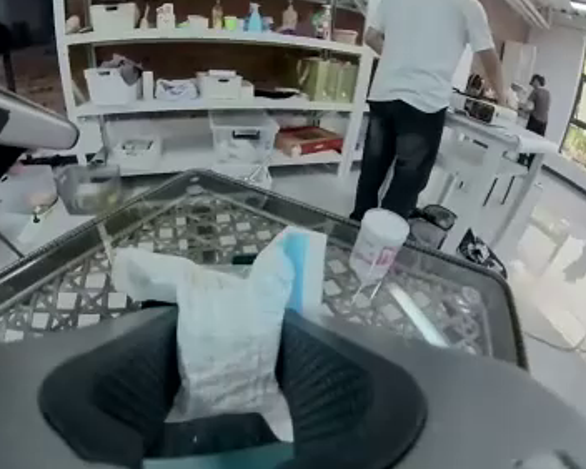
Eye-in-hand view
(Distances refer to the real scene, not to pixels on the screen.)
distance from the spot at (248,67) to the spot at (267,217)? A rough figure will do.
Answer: 1.9 metres
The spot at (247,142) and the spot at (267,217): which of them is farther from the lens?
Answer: the spot at (247,142)
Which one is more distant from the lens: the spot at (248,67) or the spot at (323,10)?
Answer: the spot at (248,67)
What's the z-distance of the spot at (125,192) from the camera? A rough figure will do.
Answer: 1.4 metres
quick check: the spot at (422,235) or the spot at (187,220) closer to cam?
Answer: the spot at (187,220)
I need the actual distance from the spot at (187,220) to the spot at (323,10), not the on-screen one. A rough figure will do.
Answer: 1.8 metres
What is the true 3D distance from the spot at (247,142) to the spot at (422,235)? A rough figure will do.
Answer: 1.2 metres
